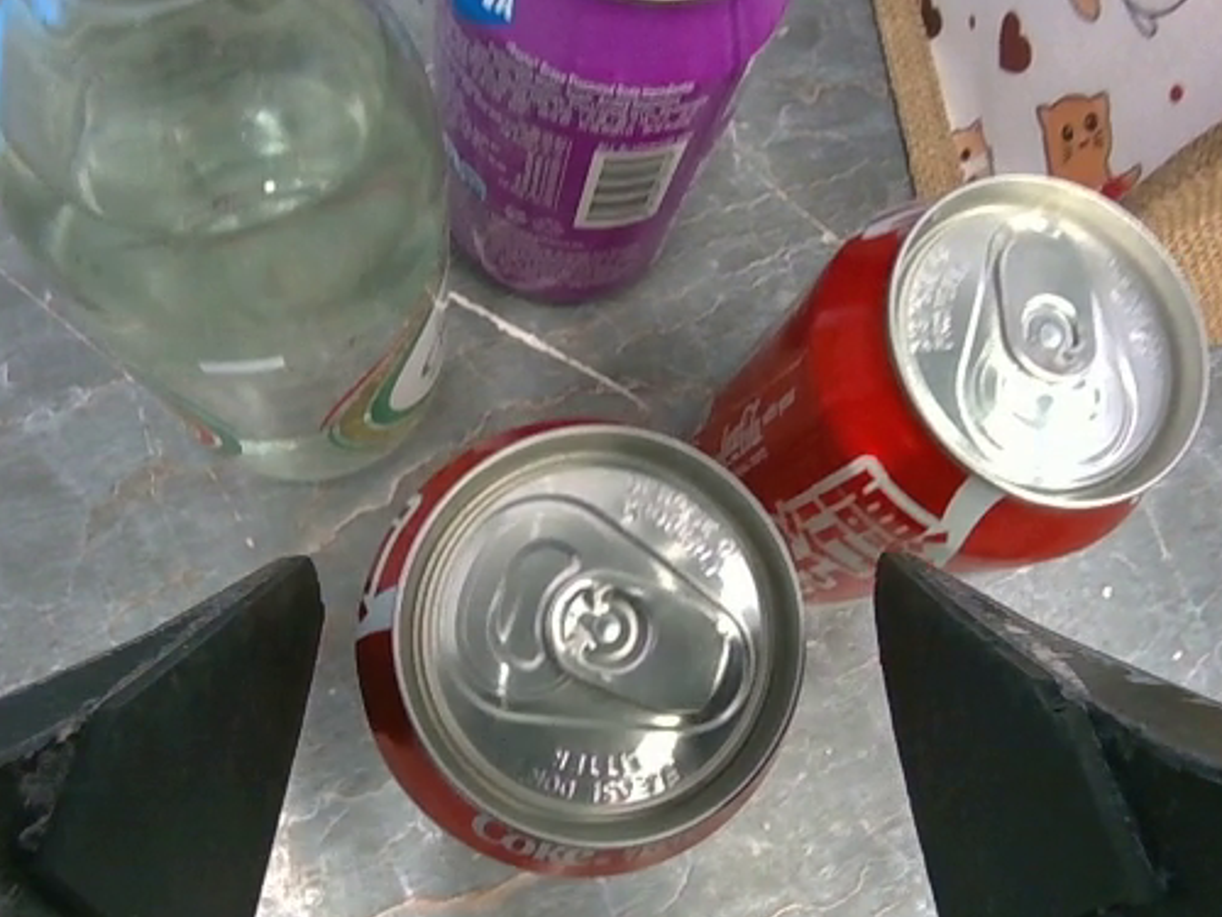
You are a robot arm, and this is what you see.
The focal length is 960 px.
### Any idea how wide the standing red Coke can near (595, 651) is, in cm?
About 5.9 centimetres.

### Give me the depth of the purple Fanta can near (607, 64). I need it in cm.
About 15.7 centimetres.

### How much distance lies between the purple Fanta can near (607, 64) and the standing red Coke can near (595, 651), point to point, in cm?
About 9.6 centimetres.

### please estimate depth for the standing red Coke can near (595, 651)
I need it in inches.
About 4.8 inches.

